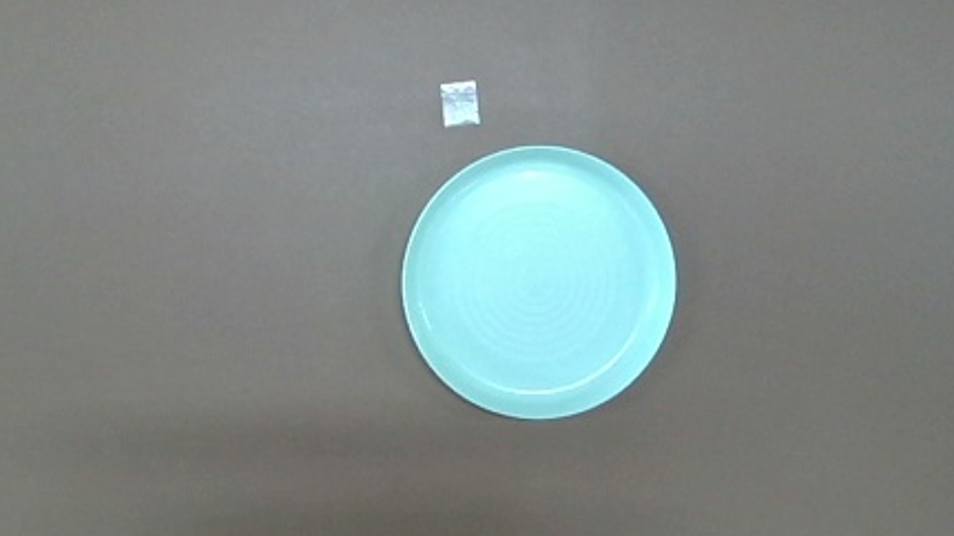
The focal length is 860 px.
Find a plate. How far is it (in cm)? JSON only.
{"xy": [538, 264], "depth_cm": 58.9}
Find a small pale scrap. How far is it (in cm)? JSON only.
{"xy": [459, 94], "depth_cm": 58.4}
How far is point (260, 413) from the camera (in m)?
0.600
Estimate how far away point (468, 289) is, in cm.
59.0
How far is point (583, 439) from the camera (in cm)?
59.9
